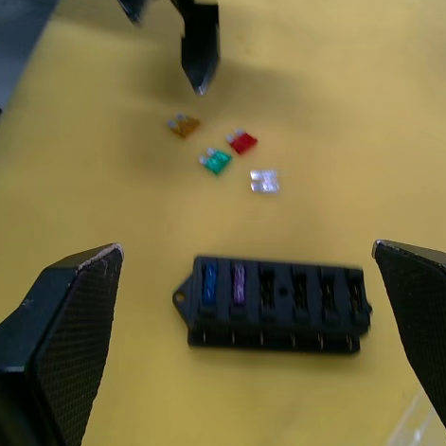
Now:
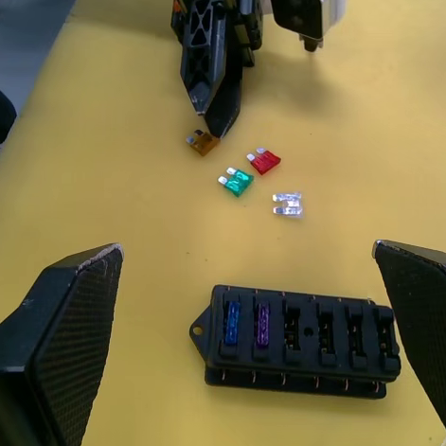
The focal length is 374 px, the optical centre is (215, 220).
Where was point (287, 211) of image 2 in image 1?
[264, 188]
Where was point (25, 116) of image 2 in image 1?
[13, 107]
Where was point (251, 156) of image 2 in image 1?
[230, 138]
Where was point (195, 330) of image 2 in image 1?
[178, 297]
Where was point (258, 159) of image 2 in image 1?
[237, 141]
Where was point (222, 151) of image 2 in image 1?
[201, 134]
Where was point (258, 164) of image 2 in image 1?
[236, 145]
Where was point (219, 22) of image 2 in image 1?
moved
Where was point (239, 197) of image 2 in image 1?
[218, 175]
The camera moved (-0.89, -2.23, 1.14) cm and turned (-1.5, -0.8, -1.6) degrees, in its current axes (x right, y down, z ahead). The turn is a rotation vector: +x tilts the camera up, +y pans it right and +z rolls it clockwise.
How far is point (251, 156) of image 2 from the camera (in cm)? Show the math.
Match in image 1: (230, 138)
Lens distortion: small
Corrected for the turn = (230, 138) rotated by (1.5, 0.8, 1.6) degrees = (238, 128)
Disparity in y = 128 - 156 = -28 px
Pixels from centre = 128 - 220 = -92 px
Depth = (focal length * move down - pixels from centre * move ahead) / disparity = (374 * (-2.23) - (-92) * 1.14) / (-28) = (-834.02 - (-104.88)) / (-28) = -729.14 / (-28) = 26.0 cm
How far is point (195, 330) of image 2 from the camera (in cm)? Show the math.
Match in image 1: (178, 297)
Lens distortion: small
Corrected for the turn = (178, 297) rotated by (1.5, 0.8, 1.6) degrees = (181, 286)
Disparity in y = 286 - 330 = -44 px
Pixels from centre = 286 - 220 = 66 px
Depth = (focal length * move down - pixels from centre * move ahead) / disparity = (374 * (-2.23) - 66 * 1.14) / (-44) = (-834.02 - 75.24) / (-44) = -909.26 / (-44) = 20.7 cm
